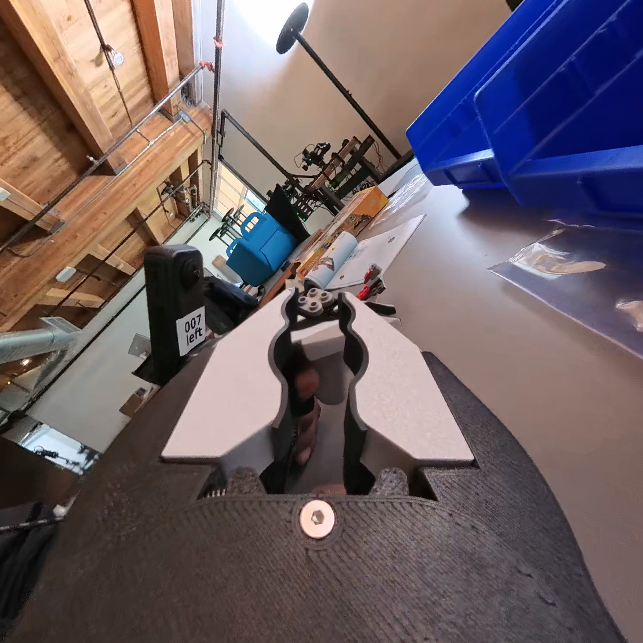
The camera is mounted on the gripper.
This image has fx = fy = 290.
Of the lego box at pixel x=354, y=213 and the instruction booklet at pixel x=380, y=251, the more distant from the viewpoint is the lego box.
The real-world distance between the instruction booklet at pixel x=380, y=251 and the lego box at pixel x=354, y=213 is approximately 0.23 meters.
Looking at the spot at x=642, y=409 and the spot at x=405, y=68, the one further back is the spot at x=405, y=68.
